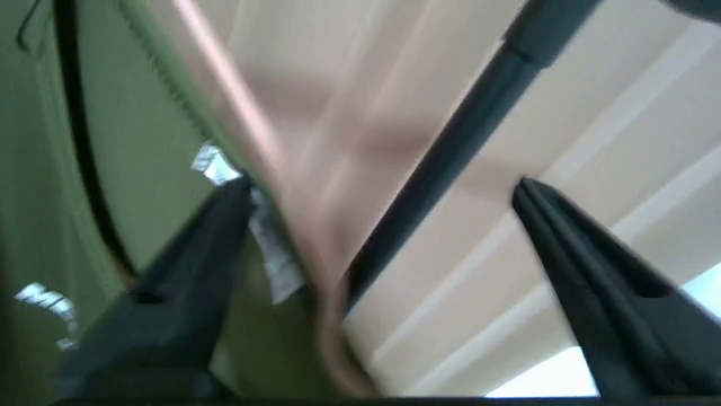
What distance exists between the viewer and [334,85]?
0.471m

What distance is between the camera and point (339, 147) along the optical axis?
0.541 metres

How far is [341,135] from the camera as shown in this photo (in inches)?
20.82

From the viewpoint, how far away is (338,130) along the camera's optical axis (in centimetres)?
52.1

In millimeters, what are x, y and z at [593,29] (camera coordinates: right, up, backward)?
(306, 221, -473)

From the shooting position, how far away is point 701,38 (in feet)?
1.553

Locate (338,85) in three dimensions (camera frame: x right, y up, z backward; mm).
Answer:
(-24, 147, -472)

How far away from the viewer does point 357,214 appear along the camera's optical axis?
0.647 meters

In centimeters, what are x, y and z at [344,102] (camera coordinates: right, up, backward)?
(-1.8, 13.1, -49.0)

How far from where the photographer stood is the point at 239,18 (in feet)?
1.305

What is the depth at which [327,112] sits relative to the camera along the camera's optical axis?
1.630 ft

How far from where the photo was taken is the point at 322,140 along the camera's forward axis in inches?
20.75
